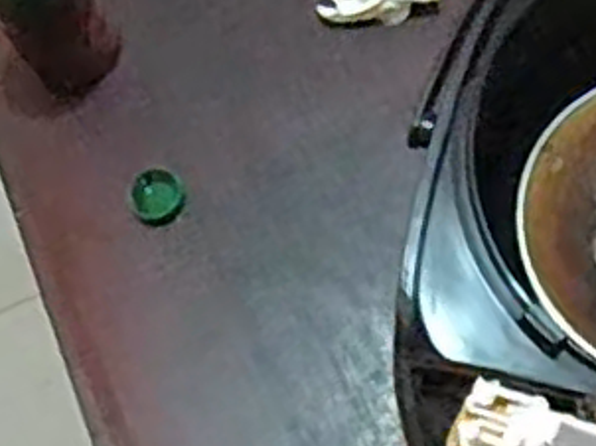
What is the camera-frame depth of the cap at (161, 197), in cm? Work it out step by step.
Opposite edges: (158, 167), (158, 226)
Physical span across the line of sight ≈ 3.6 cm
Span in the image = 226 - 167 = 59 px
Focal length ≈ 1110 px
Distance from the camera = focal length * physical span / span in the image = 1110 * 3.6 / 59 = 67.7 cm
